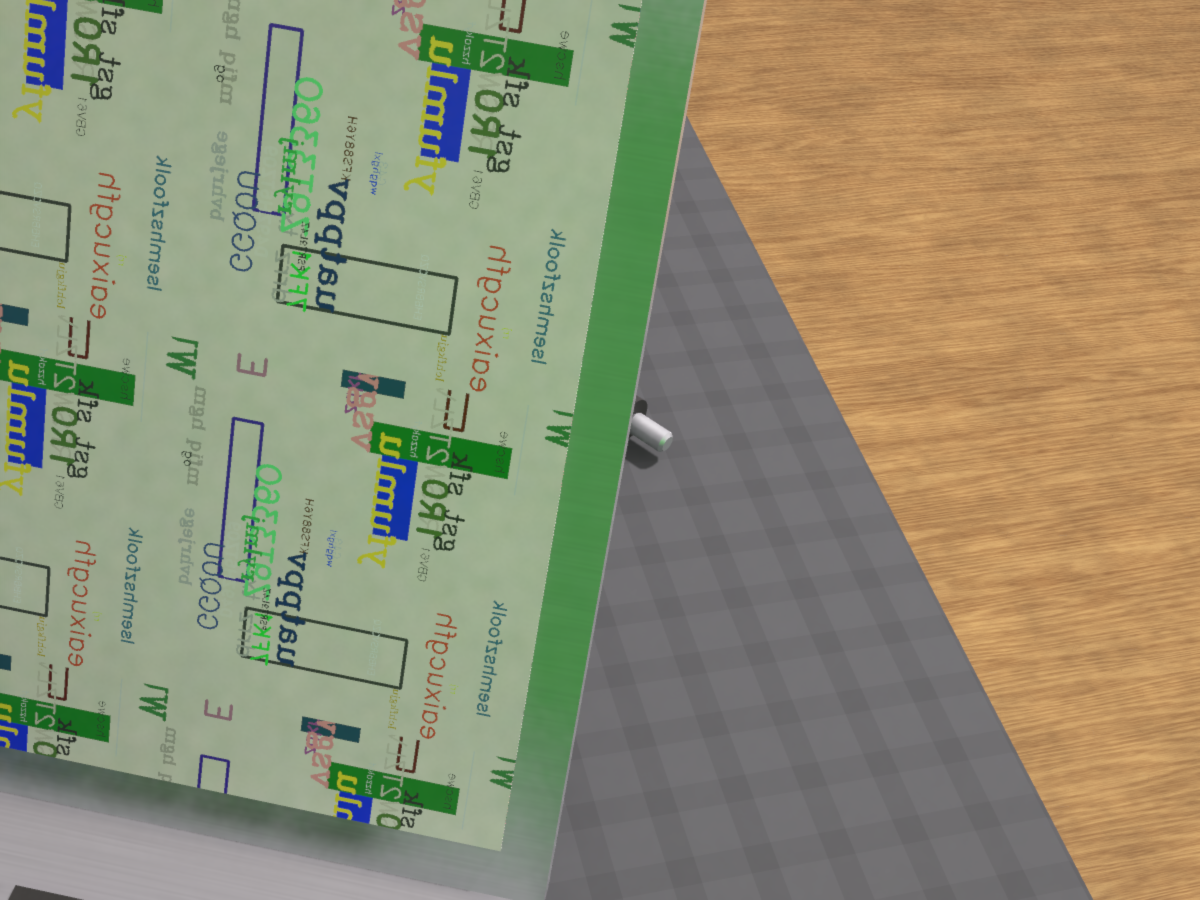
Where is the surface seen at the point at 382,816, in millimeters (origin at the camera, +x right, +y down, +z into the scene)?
(-38, 65, 276)

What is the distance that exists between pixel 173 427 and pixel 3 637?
5.2 centimetres

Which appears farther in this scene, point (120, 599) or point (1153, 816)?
point (1153, 816)

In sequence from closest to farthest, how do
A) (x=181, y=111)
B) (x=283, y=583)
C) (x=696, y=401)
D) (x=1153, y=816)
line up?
(x=181, y=111) < (x=283, y=583) < (x=696, y=401) < (x=1153, y=816)

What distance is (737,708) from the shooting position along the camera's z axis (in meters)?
0.328

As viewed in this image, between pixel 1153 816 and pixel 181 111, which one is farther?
pixel 1153 816

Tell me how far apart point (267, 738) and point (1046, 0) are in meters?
2.451

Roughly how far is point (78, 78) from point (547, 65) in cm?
7.4

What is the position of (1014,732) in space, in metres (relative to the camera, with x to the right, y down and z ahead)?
(0.385, 0.262, 1.456)

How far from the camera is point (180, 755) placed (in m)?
0.277

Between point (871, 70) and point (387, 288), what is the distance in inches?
84.11

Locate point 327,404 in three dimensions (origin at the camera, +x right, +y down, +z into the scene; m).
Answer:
(-0.044, -0.007, 0.254)

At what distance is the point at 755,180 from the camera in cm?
204.9

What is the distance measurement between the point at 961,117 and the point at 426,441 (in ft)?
6.816

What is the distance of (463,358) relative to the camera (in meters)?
0.249

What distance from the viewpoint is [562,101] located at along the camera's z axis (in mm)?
236

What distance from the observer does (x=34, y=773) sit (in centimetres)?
28.3

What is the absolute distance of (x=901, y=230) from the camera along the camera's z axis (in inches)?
78.78

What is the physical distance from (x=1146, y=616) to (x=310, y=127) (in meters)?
1.474

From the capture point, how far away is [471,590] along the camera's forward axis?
0.261 meters

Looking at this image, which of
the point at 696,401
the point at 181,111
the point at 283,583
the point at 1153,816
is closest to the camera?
the point at 181,111

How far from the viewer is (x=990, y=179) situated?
6.898ft

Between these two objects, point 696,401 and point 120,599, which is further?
point 696,401
